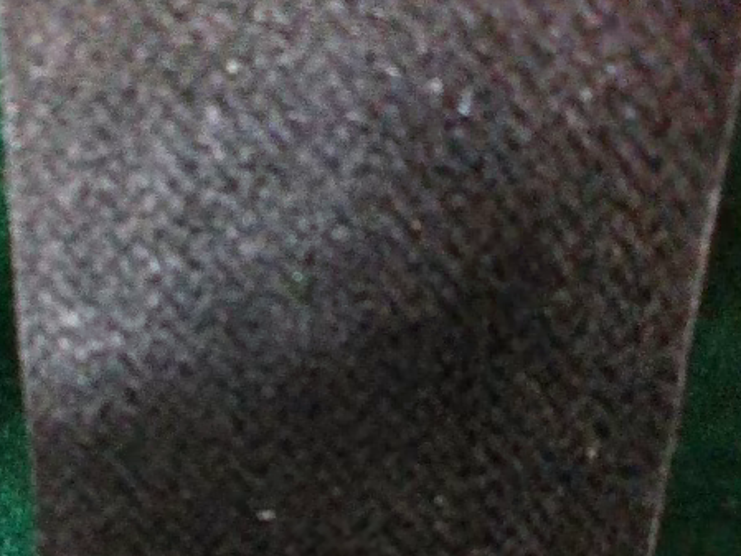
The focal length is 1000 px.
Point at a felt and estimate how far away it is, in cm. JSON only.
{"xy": [352, 401], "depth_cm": 8.4}
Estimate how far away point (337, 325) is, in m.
0.082
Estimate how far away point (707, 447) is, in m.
0.117
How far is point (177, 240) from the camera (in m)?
0.080
